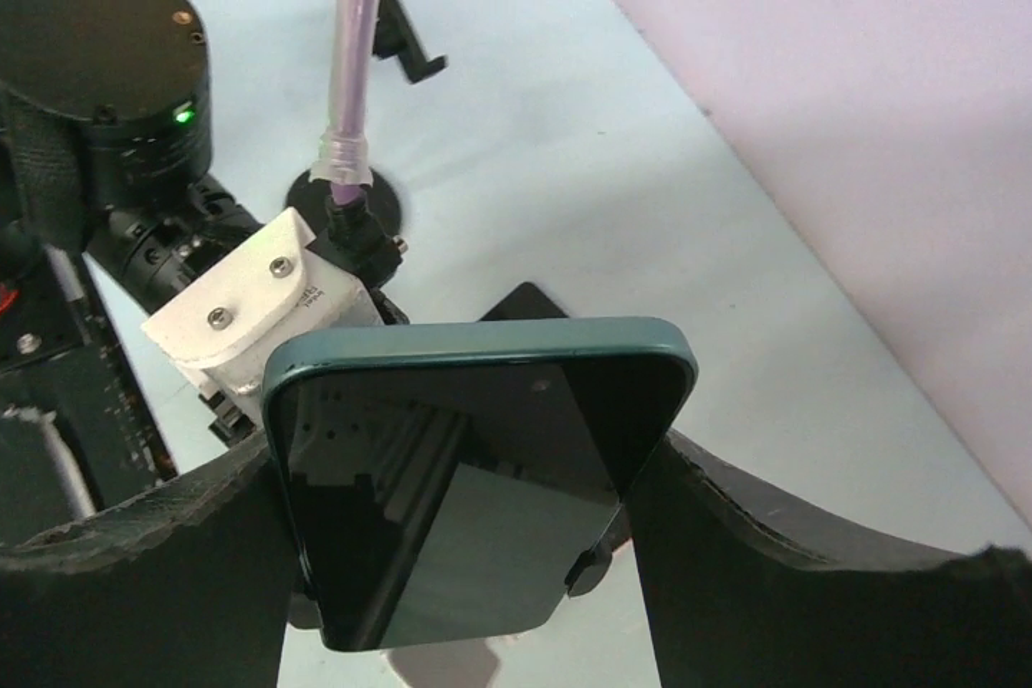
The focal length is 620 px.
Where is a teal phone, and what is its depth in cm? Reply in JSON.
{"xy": [463, 436], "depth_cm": 10.8}
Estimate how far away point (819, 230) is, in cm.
72.3
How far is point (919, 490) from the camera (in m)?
0.631
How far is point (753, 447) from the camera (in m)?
0.606
